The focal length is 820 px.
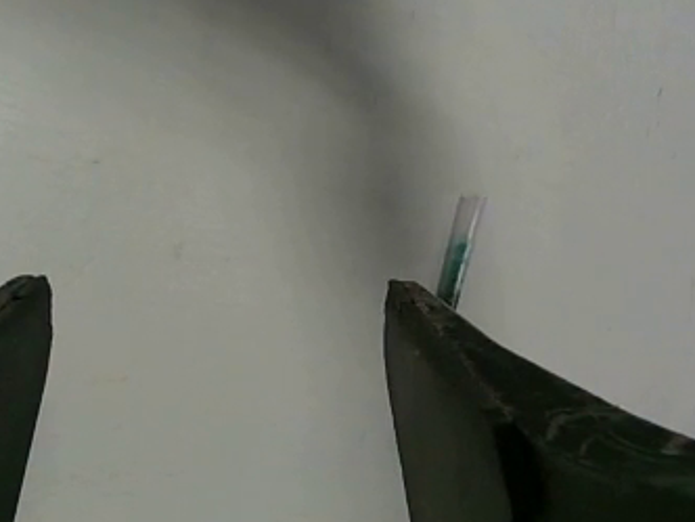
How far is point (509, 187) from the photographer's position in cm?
49.8

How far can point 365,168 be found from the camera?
0.387 m

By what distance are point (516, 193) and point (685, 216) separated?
30.9 cm

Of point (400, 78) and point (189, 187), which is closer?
point (189, 187)

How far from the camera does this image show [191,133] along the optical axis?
0.303 metres

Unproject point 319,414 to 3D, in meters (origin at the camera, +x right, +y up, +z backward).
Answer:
(-0.013, -0.067, -0.370)

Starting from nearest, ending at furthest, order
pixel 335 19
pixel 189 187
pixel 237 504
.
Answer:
pixel 189 187 → pixel 237 504 → pixel 335 19

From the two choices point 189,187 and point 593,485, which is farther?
point 189,187

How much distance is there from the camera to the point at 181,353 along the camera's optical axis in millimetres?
305

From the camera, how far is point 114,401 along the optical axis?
11.09 inches

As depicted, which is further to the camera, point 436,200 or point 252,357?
point 436,200

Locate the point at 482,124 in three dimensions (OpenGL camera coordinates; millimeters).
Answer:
(75, 77, -470)

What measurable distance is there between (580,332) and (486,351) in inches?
19.46

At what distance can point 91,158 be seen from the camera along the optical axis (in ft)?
0.882

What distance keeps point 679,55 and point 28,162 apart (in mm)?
628

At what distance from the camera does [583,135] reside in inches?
22.69

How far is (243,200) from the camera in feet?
1.072

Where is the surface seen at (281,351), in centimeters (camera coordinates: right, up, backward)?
(-2.8, -3.7, -34.8)

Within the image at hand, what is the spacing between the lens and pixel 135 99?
28.2 cm

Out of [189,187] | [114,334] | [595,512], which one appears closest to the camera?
[595,512]

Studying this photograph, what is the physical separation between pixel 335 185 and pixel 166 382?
123 millimetres

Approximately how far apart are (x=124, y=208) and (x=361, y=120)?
141 mm

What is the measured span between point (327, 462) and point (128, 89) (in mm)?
190
